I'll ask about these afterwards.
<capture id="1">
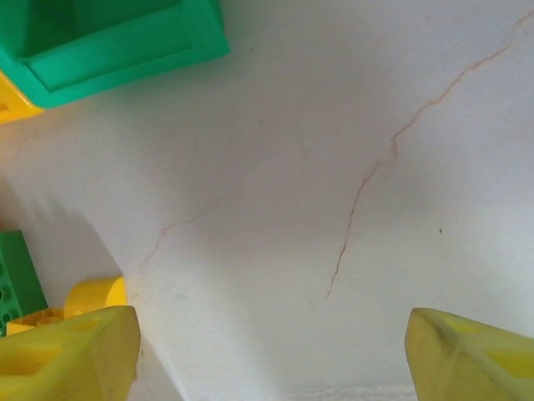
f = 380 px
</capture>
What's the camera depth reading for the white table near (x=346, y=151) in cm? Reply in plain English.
Close to 19 cm.
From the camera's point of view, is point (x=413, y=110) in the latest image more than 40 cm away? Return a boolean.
false
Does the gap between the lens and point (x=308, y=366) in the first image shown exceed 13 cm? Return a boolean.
true
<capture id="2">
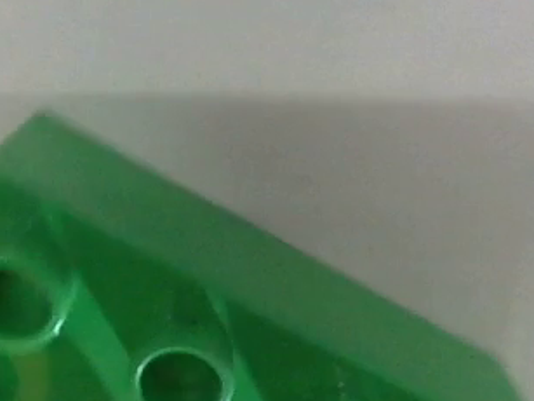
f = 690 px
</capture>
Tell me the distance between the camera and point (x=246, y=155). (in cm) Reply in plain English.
About 8 cm from the camera.
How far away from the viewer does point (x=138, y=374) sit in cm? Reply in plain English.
That's 6 cm.
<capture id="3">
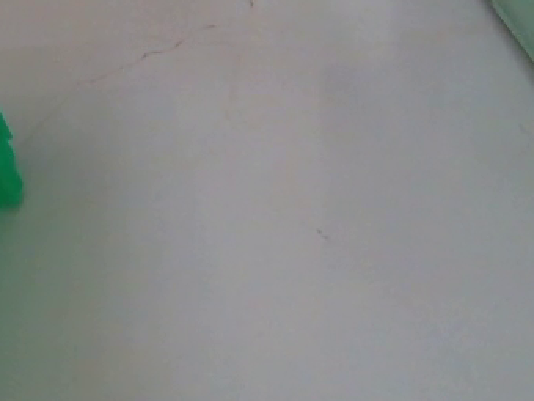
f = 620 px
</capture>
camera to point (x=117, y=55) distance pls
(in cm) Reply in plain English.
Its depth is about 31 cm.
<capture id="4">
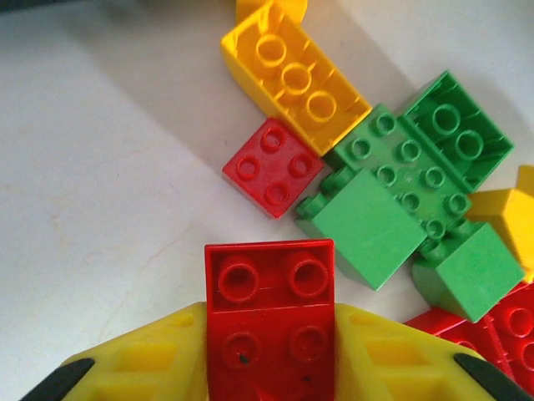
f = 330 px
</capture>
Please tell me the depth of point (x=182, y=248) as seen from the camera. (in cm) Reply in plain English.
The camera is 15 cm from point (x=182, y=248).
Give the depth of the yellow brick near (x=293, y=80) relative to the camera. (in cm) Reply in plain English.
I'd estimate 14 cm.
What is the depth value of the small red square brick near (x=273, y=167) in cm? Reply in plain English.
About 14 cm from the camera.
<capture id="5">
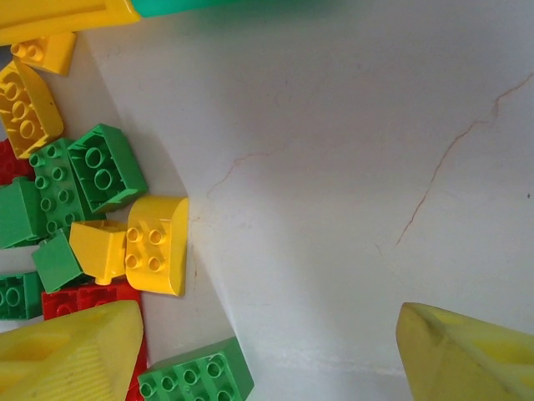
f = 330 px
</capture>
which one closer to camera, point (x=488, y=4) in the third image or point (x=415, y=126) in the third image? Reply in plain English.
Point (x=415, y=126) in the third image is the nearer one.
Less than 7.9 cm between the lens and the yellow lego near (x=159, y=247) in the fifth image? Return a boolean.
false
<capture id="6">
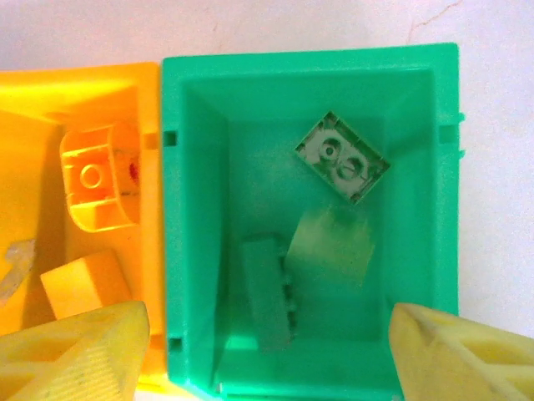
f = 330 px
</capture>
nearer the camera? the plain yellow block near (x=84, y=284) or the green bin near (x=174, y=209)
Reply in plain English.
the green bin
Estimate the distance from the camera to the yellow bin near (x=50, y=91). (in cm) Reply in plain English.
Looks like 15 cm.
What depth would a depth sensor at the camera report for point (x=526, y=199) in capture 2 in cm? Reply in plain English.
Close to 8 cm.
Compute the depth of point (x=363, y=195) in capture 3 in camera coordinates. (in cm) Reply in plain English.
About 23 cm from the camera.
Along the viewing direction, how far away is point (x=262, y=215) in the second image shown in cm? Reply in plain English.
It's 8 cm away.
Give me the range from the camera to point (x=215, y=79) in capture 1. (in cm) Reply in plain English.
About 22 cm.
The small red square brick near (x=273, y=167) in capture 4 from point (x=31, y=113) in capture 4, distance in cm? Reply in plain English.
Looks like 11 cm.
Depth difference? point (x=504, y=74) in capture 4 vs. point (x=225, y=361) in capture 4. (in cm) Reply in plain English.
Around 10 cm deeper.
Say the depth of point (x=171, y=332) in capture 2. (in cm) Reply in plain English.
It's about 6 cm away.
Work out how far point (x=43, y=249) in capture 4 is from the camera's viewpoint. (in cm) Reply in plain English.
Approximately 14 cm.
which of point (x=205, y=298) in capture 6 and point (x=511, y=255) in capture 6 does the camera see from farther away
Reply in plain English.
The farther one is point (x=511, y=255) in capture 6.
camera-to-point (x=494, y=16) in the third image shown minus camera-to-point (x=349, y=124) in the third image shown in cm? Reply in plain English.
About 5 cm.
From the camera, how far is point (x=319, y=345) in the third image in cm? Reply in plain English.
About 19 cm from the camera.
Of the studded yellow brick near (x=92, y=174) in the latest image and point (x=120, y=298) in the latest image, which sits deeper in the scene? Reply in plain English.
Point (x=120, y=298) in the latest image, it's more distant.
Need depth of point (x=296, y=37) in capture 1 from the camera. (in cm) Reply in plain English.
Roughly 20 cm.
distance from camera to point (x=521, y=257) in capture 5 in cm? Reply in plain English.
It's 16 cm away.
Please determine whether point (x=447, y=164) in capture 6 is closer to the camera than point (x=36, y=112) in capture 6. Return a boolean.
true
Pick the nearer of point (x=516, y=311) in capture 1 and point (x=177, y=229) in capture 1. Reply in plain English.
The closer one is point (x=516, y=311) in capture 1.
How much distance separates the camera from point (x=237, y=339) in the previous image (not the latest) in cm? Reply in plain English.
About 20 cm.
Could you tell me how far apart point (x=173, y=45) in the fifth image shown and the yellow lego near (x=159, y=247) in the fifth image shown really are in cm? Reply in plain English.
Somewhere around 13 cm.
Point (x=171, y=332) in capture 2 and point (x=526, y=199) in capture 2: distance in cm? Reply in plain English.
I get 4 cm.
